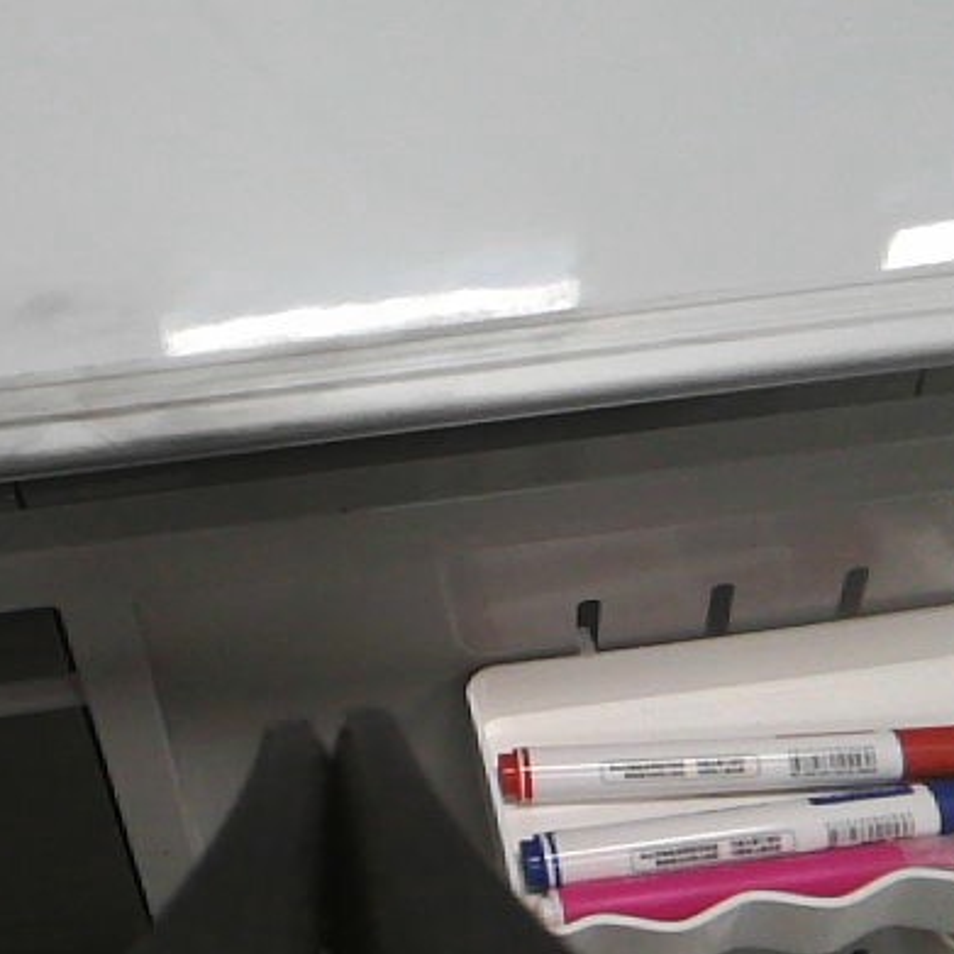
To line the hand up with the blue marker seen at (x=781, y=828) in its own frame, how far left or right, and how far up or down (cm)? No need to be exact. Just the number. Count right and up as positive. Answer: +12, -14
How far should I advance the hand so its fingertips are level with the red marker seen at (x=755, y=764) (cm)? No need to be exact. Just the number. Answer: 20
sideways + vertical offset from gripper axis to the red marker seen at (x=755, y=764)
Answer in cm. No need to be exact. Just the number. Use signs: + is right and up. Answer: +12, -13
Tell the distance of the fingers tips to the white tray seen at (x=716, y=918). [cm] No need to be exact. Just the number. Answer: 23
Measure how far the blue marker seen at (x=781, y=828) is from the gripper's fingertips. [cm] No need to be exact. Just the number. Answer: 26
